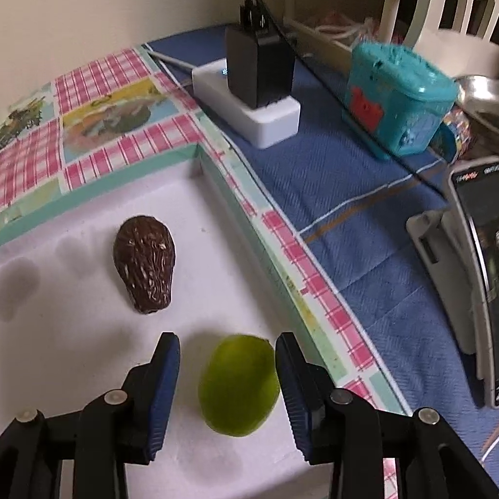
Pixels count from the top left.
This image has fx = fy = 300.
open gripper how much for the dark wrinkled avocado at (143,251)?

roughly 1.4 inches

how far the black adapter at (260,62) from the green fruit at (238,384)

roughly 7.9 inches

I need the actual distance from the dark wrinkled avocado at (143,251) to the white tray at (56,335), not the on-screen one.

roughly 3.4 inches

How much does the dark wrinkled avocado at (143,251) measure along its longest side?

roughly 2.2 inches

